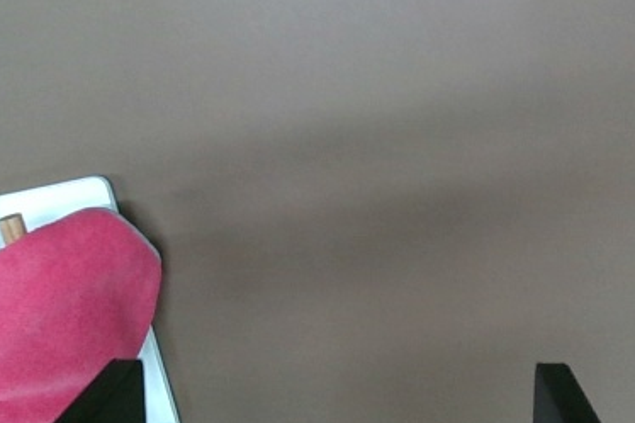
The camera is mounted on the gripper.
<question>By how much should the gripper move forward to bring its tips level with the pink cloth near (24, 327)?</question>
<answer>The pink cloth near (24, 327): 25.6 centimetres.</answer>
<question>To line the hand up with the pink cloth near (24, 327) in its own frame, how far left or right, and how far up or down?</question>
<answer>It's 22.7 centimetres left and 9.2 centimetres down.</answer>
